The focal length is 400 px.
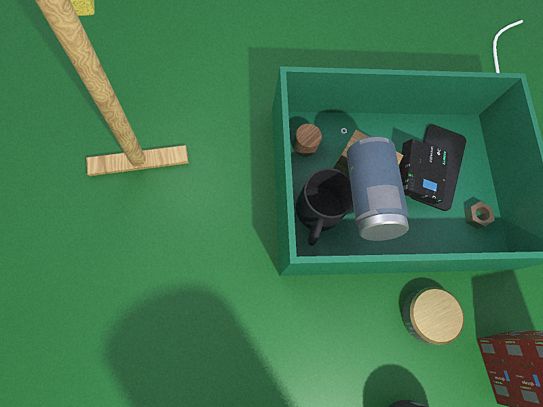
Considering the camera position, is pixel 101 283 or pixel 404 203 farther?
pixel 101 283

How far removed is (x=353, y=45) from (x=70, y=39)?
22.08 inches

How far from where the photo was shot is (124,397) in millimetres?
565

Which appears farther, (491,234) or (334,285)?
(491,234)

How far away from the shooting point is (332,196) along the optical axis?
68.0cm

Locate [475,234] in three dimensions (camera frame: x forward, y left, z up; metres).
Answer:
(0.688, -0.347, -0.053)

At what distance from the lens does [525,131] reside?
0.642 m

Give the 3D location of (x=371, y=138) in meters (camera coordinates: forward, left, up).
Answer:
(0.570, -0.141, 0.091)

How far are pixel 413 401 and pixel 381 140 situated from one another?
382 mm

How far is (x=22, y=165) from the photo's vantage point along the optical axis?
65.1 centimetres

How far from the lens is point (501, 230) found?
69.5cm

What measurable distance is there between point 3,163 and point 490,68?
2.961 feet

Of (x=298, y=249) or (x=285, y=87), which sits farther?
(x=298, y=249)

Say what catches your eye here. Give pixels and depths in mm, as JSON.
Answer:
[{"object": "nut", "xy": [483, 211], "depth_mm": 693}, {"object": "mug", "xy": [325, 199], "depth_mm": 676}, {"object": "can", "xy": [433, 315], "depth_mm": 607}, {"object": "cylinder", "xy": [307, 140], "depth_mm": 666}]

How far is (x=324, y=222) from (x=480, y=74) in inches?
13.74

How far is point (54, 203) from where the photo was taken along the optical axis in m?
0.637

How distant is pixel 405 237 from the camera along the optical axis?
67.4 cm

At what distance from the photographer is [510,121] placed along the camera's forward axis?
2.219ft
